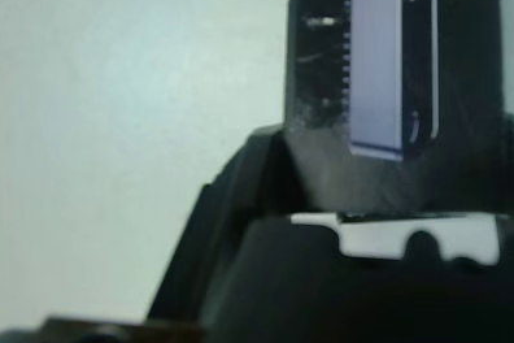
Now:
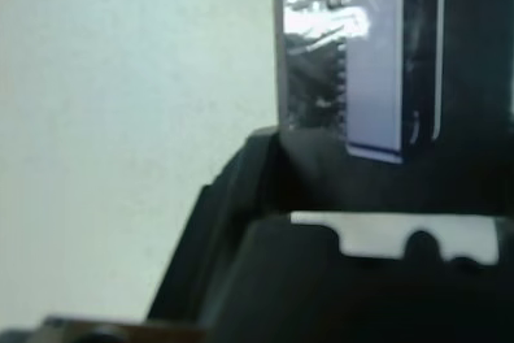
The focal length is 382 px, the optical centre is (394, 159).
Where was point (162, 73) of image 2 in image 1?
[211, 134]
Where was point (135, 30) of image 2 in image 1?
[188, 100]
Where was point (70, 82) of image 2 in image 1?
[133, 145]
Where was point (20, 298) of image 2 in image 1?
hidden
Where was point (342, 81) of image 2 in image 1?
moved
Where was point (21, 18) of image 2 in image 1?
[91, 95]
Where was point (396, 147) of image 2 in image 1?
moved
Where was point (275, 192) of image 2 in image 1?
on the gripper
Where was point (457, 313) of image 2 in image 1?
on the gripper
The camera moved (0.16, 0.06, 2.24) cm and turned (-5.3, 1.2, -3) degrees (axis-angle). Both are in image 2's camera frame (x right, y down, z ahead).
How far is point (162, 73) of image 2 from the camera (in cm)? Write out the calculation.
In image 1: (211, 134)
Lens distortion: small
Corrected for the turn = (211, 134) rotated by (5.3, -1.2, 3) degrees = (201, 88)
Disparity in x = 201 - 162 = 39 px
Pixels from centre = 201 - 394 = -193 px
Depth = (focal length × move right - pixels from centre × move ahead) / disparity = (382 × 0.16 - (-193) × 2.24) / 39 = (61.12 - (-432.32)) / 39 = 493.44 / 39 = 12.7 cm
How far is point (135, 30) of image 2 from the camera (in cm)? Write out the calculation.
In image 1: (188, 100)
Lens distortion: small
Corrected for the turn = (188, 100) rotated by (5.3, -1.2, 3) degrees = (178, 51)
Disparity in x = 178 - 135 = 43 px
Pixels from centre = 178 - 394 = -216 px
Depth = (focal length × move right - pixels from centre × move ahead) / disparity = (382 × 0.16 - (-216) × 2.24) / 43 = (61.12 - (-483.84)) / 43 = 544.96 / 43 = 12.7 cm
